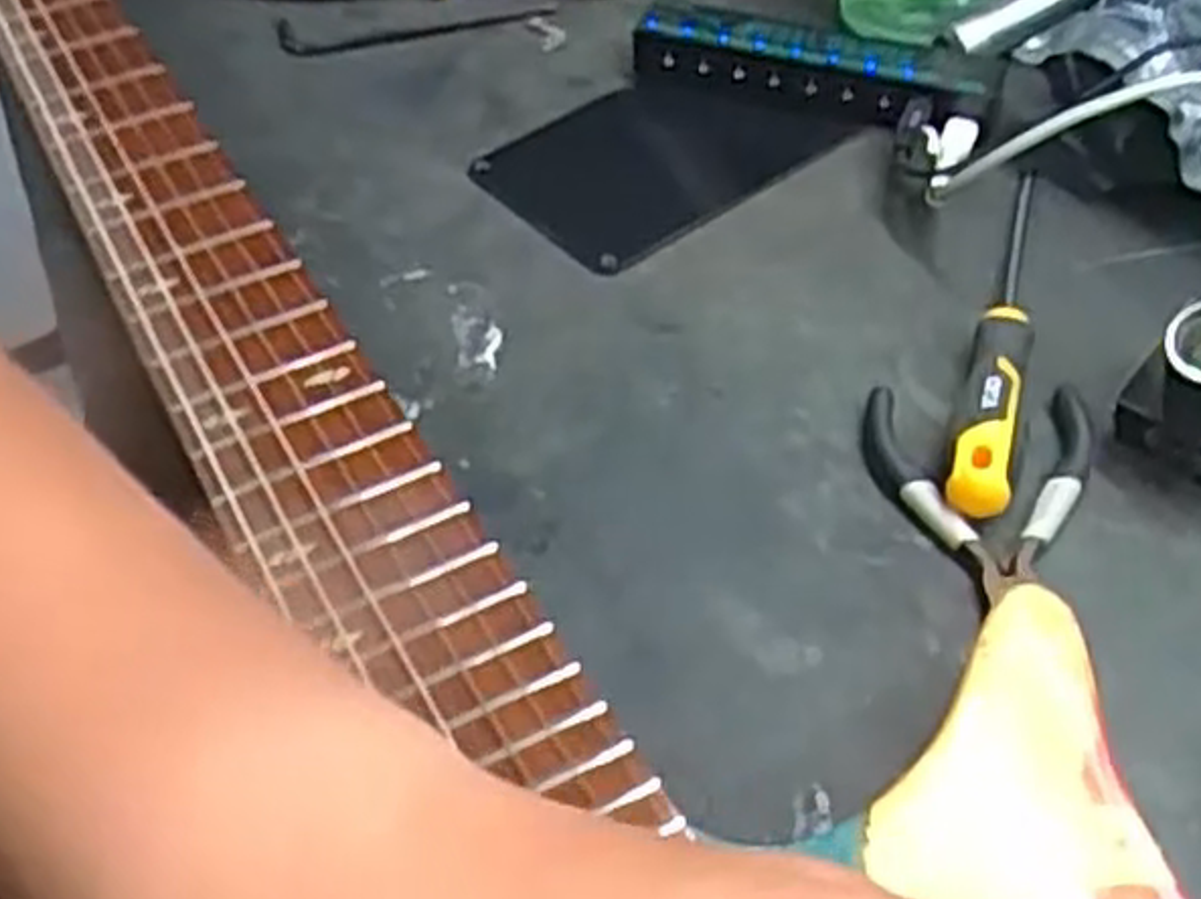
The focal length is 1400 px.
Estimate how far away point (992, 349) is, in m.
0.42
